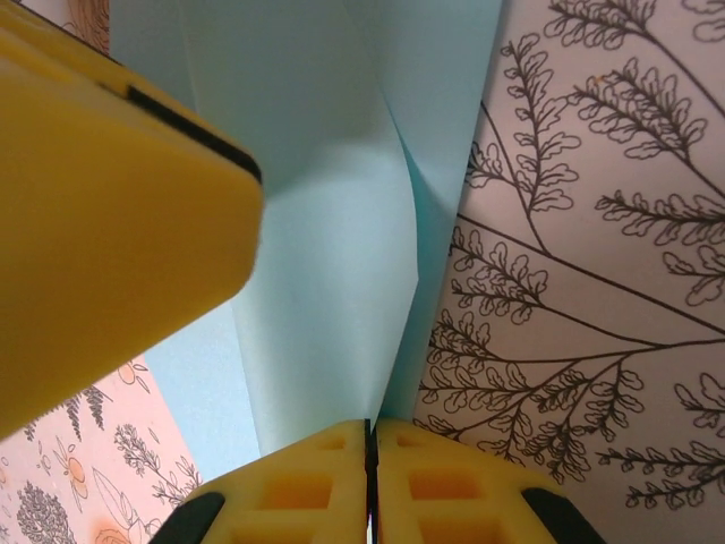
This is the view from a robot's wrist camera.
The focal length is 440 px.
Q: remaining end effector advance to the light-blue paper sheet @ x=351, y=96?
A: 16 mm
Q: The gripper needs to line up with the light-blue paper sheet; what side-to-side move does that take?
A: Left by 4 mm
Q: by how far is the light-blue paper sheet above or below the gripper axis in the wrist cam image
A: Up by 67 mm
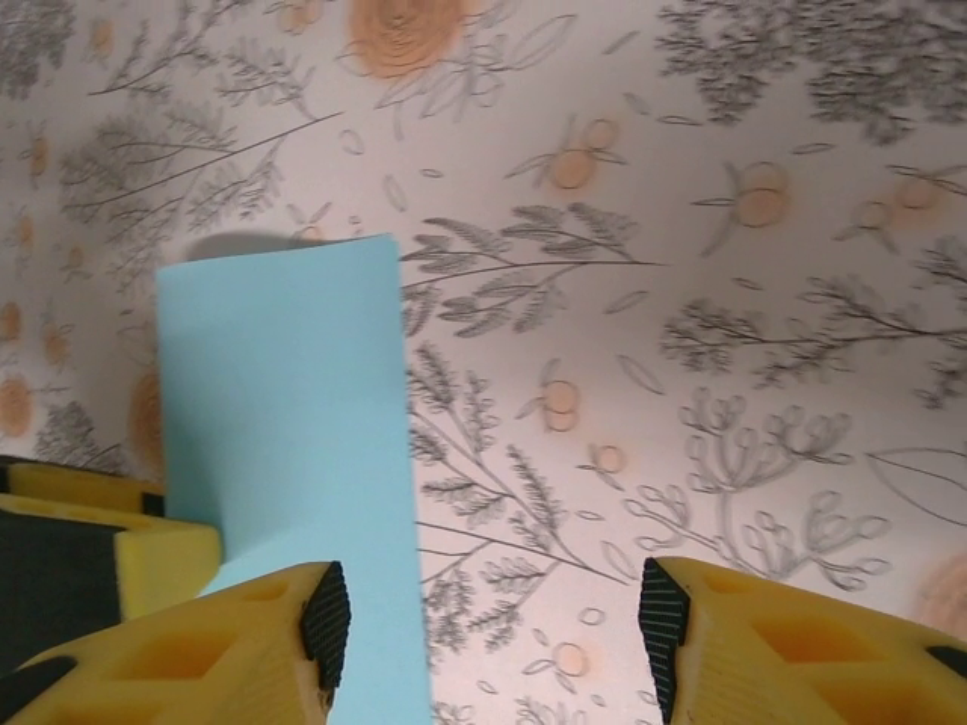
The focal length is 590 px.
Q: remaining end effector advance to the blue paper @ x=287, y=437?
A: 100 mm
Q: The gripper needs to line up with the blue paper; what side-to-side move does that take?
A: Left by 68 mm
